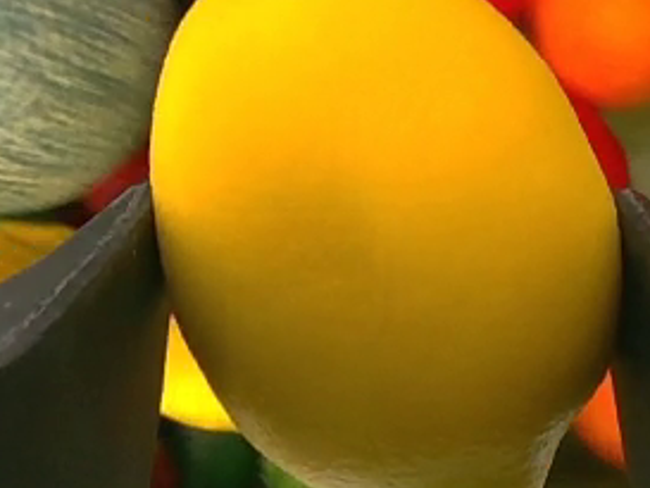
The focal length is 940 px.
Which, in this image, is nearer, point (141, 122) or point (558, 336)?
point (558, 336)

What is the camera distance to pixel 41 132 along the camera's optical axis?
0.295 metres

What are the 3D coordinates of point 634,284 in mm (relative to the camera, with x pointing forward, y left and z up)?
(120, -40, -5)

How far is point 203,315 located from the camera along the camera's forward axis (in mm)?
127

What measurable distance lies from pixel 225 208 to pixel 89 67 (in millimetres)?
200

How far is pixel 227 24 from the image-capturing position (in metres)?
0.122

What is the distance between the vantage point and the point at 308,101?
11.6cm

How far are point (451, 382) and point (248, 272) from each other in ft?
0.096

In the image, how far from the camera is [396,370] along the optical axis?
120 millimetres

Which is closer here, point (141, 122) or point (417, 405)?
point (417, 405)

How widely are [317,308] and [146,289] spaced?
2.3 cm

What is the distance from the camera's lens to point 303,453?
0.425 feet

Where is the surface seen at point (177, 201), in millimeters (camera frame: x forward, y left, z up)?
(124, 19, 7)

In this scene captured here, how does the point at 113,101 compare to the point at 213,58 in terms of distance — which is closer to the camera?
the point at 213,58

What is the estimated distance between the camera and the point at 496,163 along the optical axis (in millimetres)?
116

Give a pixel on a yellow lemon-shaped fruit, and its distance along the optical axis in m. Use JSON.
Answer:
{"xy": [379, 222], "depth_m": 0.115}

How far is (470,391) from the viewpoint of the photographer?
0.121 meters
